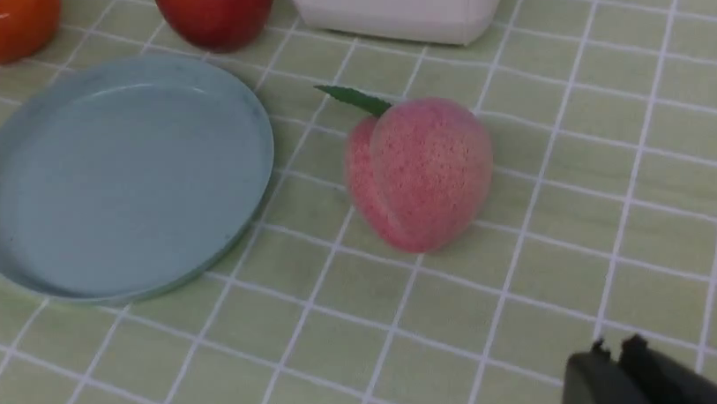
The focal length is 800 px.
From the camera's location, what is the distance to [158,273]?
44.5cm

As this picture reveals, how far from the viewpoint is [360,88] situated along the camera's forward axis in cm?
52.0

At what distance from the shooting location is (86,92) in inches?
20.84

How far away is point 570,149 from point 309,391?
8.19 inches

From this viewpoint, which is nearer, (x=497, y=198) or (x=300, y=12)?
(x=497, y=198)

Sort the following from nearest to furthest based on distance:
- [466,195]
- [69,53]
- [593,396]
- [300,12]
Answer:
[593,396], [466,195], [300,12], [69,53]

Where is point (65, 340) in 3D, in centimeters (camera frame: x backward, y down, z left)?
(-43.0, 7.6, 16.1)

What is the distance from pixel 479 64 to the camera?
0.522 m

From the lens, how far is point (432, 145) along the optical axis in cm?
39.7

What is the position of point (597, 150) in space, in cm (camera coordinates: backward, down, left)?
(-47.5, -3.0, -13.7)

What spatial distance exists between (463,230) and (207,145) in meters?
0.175

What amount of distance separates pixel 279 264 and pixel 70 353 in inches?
4.85

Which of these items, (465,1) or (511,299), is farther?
(465,1)

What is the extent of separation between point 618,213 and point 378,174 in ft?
0.456

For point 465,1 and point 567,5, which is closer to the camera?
point 465,1

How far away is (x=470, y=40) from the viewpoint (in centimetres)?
50.8

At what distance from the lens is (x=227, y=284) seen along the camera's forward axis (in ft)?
1.451

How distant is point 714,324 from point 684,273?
3.0 centimetres

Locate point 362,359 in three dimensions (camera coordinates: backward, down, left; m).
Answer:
(-0.409, 0.081, -0.002)

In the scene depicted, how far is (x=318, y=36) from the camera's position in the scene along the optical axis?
55.2cm

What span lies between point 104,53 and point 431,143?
11.21 inches

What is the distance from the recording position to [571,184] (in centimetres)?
46.2

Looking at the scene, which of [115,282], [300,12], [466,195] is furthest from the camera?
[300,12]
